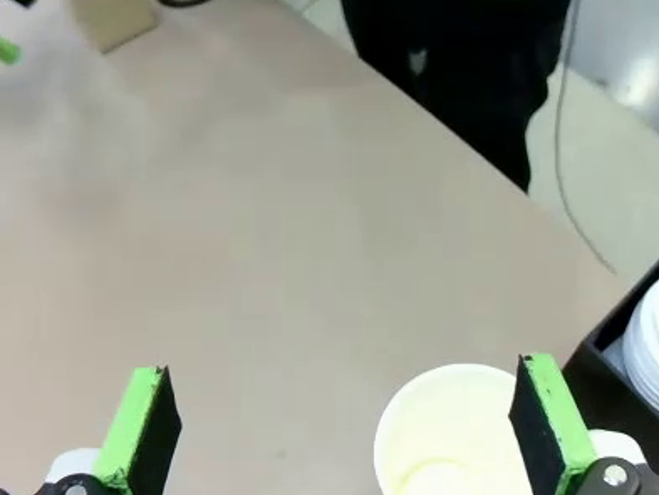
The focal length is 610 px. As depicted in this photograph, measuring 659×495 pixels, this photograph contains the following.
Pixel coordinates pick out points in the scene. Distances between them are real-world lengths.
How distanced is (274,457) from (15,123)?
1.623 ft

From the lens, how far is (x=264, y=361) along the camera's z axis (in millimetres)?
474

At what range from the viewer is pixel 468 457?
410 millimetres

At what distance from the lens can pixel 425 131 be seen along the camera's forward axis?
1.926ft

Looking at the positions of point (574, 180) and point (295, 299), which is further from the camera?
point (574, 180)

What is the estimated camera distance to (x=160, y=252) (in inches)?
21.09

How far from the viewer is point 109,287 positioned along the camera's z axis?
51.9 cm

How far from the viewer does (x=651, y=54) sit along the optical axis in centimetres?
185.0

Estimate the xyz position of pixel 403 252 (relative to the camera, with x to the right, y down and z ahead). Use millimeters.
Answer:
(63, 5, 517)

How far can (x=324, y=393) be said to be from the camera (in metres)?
0.46

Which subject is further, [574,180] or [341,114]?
[574,180]

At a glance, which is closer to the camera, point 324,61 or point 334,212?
point 334,212

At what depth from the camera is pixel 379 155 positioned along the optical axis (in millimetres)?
574

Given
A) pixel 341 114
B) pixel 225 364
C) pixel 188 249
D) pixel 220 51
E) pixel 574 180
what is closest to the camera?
pixel 225 364

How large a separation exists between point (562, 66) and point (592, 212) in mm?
580

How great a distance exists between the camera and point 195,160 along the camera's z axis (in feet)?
1.94

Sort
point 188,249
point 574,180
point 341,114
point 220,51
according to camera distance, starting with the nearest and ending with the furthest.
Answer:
1. point 188,249
2. point 341,114
3. point 220,51
4. point 574,180

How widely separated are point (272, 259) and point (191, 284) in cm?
7.3

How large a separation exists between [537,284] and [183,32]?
0.51 metres

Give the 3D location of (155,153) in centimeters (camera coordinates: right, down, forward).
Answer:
(-17.7, -9.5, 60.0)

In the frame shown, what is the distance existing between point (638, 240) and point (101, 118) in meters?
1.36

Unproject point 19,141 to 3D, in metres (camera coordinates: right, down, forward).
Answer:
(-0.354, -0.118, 0.630)

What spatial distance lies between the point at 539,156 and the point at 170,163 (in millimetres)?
1291
